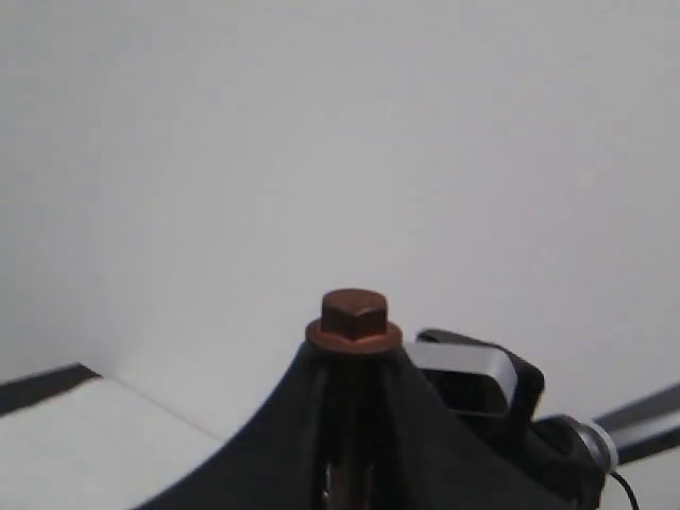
[request] What distance is the point at (159, 68) from the camera at? Tell me briefly.
[reply] 666 mm or so.
[request] Quick one: the point at (126, 123) nearer the lens than the point at (514, 223)? (yes/no)
[reply] no
[request] how much further back is the point at (527, 47) compared to the point at (370, 442)
Tell me briefly.
[reply] Estimated 421 mm.
[request] how far away is the point at (252, 468) from the camera in this shot
Tell me briefly.
[reply] The camera is 69 mm from the point at (252, 468).
[request] What is the true 3D distance from the point at (527, 47) to the point at (159, 68)? Tell me briefly.
[reply] Close to 437 mm.
[request] Report the depth value at the point at (475, 267). Tell me briefly.
[reply] The depth is 565 mm.
[request] What's the length of the vector from the point at (370, 442) to the point at (475, 267)? Tell me briefly.
[reply] The distance is about 482 mm.
[request] Now find how far the point at (514, 223) is from the point at (252, 468). Tell me briefly.
[reply] I'd say 518 mm.
